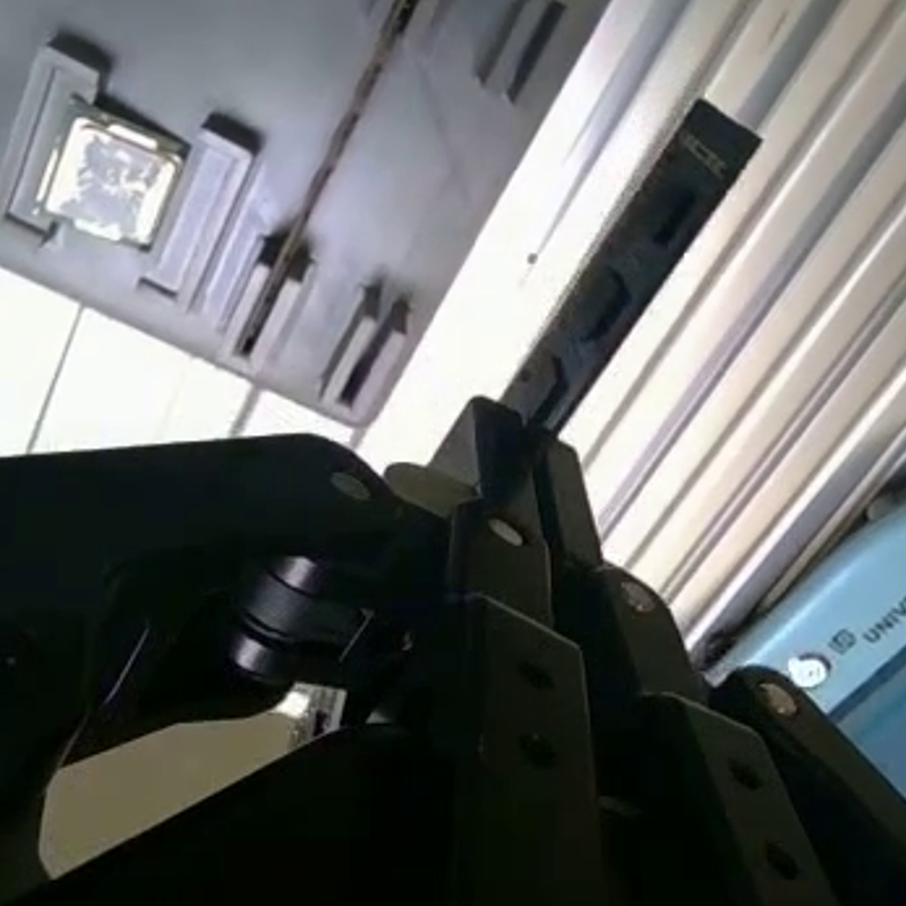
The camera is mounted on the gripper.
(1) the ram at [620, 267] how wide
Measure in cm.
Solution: 1.0cm
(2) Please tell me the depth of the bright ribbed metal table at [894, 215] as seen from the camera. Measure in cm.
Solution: 34.1cm
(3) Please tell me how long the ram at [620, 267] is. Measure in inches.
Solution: 1.9in
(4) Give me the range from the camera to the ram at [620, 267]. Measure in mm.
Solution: 139mm
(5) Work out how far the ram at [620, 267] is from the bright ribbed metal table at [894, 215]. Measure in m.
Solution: 0.244m
